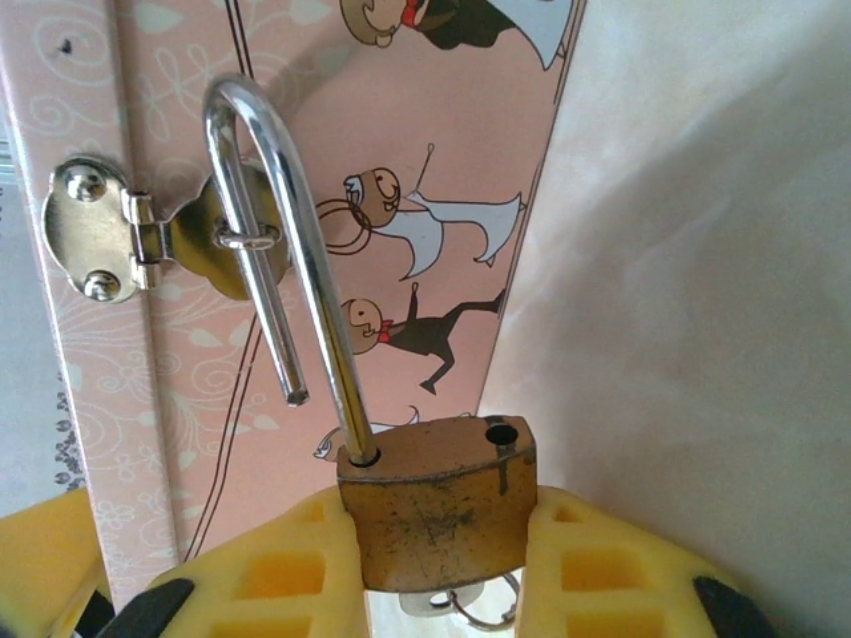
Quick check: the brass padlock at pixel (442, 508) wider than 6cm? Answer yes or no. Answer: No
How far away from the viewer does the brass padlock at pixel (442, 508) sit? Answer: 7.7cm
